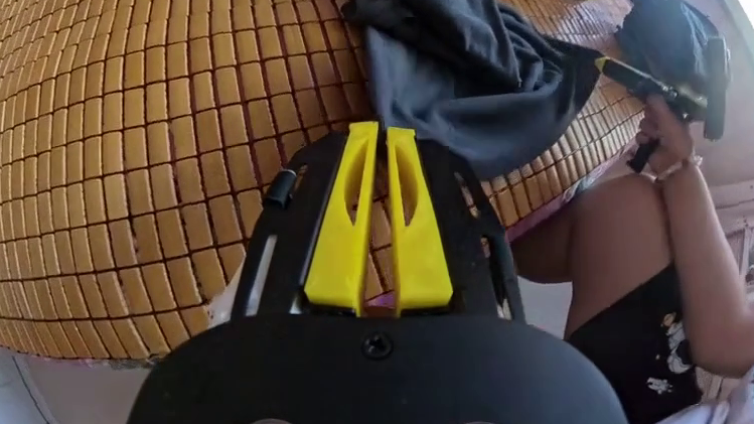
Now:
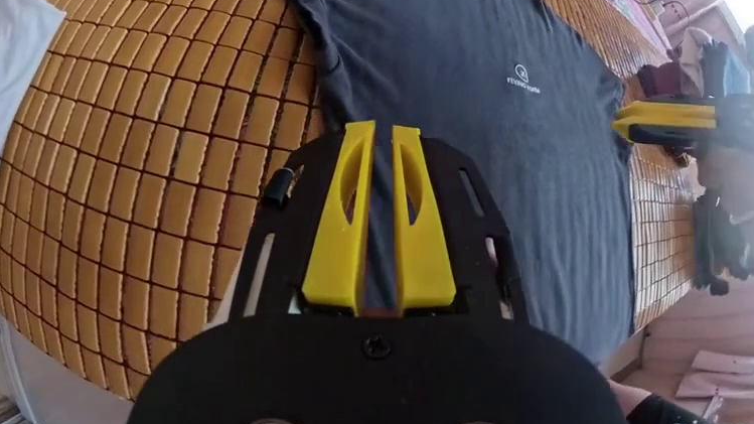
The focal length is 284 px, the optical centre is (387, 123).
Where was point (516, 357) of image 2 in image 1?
on the gripper
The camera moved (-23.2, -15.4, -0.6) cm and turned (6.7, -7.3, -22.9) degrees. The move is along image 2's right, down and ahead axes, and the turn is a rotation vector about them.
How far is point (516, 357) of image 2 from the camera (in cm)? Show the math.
In image 1: it moves with the camera, so can't triangulate
Depth ≈ 4.2 cm
